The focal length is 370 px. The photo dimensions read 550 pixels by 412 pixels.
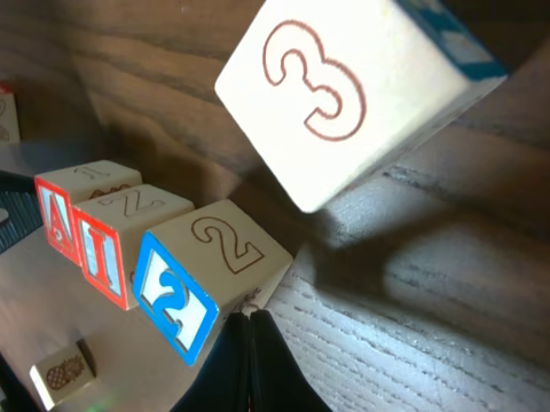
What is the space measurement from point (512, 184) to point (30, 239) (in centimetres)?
29.0

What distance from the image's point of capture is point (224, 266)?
9.1cm

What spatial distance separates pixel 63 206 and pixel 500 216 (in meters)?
0.125

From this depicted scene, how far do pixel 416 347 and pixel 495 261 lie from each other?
0.028 metres

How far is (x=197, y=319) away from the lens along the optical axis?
0.088m

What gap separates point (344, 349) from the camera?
10.2cm

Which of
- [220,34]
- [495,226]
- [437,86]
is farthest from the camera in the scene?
[220,34]

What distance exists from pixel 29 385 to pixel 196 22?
52.2cm

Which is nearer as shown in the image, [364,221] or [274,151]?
[274,151]

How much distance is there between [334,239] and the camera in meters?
0.093

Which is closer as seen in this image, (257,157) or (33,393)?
(257,157)

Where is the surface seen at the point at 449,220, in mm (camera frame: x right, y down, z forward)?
(34, 3, 75)

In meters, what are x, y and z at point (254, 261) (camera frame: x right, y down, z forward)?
(-0.005, 0.014, 0.096)

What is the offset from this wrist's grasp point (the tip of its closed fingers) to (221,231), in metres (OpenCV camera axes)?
(-0.006, -0.027, 0.006)

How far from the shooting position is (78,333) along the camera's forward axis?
247mm

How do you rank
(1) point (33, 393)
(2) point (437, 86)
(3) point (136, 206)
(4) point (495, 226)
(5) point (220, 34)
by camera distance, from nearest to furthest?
(2) point (437, 86) < (4) point (495, 226) < (5) point (220, 34) < (3) point (136, 206) < (1) point (33, 393)

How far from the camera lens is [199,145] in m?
0.113

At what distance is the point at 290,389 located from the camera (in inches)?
2.42

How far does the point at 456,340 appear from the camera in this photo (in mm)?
82

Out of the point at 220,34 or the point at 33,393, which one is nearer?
the point at 220,34

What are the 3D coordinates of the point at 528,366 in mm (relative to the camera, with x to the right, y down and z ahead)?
(48, 31, 75)

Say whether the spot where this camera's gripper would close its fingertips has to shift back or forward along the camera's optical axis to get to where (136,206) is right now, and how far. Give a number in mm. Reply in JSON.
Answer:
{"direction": "forward", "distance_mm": 23}

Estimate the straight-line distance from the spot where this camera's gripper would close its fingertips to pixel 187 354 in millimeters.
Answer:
15

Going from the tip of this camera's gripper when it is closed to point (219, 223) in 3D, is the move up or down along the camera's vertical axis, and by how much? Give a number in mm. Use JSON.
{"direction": "up", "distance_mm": 29}

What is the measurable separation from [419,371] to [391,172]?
4.8 centimetres

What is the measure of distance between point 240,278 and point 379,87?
2.31 inches

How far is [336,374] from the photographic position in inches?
4.19
